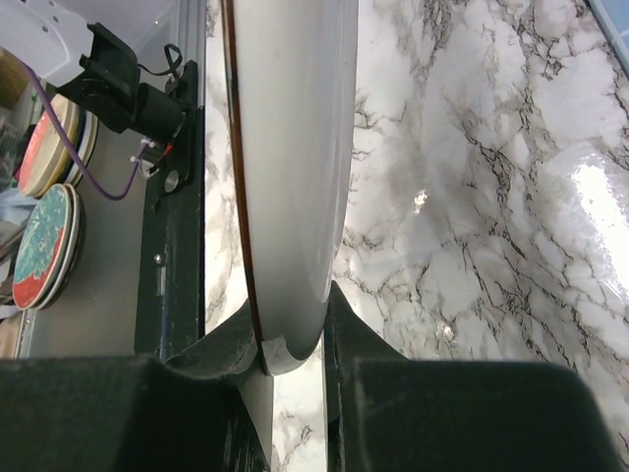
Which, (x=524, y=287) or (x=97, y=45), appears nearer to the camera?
(x=524, y=287)

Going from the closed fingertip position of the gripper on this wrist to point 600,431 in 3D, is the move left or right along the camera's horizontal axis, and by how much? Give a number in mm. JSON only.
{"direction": "right", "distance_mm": 30}

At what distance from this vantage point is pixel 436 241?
262mm

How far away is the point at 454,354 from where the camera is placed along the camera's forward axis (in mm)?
238

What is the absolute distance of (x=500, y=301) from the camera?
0.749 feet

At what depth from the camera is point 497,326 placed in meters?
0.226

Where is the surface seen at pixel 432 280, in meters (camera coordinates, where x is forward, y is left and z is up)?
(0.257, -0.077, -0.028)

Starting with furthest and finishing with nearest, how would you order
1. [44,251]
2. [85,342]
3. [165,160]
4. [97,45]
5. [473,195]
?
[44,251]
[85,342]
[165,160]
[97,45]
[473,195]

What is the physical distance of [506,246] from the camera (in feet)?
0.765

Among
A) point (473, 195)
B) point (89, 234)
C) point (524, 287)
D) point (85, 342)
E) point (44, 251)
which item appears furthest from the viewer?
point (44, 251)

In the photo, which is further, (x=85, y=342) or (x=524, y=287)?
(x=85, y=342)

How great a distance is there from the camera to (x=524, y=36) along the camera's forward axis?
25.6 cm

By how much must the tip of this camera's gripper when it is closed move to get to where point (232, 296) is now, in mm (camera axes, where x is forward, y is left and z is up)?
(234, 78, -38)

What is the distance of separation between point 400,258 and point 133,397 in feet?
0.839

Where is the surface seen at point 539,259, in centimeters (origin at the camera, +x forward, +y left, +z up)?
(22.1, -12.8, -1.2)

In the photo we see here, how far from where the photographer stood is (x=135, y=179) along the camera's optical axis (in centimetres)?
58.1

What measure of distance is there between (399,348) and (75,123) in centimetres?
70.6

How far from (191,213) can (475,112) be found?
33.3cm

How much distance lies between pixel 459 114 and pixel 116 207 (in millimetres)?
527

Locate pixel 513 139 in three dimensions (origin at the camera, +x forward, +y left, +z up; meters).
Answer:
(0.246, -0.126, 0.063)

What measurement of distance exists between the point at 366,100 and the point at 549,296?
0.211 metres

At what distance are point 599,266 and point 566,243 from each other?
0.020m

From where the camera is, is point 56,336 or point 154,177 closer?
point 154,177

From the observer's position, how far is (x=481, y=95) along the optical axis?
26.6cm

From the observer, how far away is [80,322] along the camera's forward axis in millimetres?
587

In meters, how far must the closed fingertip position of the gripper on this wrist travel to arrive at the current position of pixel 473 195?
0.159

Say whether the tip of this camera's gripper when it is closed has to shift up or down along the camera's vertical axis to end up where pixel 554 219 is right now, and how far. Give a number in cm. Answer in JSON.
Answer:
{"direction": "up", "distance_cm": 3.0}
